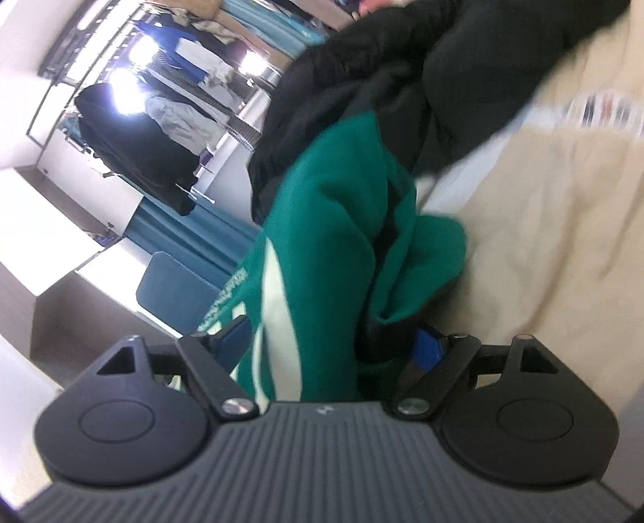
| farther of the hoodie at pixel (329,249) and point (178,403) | hoodie at pixel (329,249) |
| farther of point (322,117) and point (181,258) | point (181,258) |
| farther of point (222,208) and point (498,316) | point (222,208) |
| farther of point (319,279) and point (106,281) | point (106,281) |
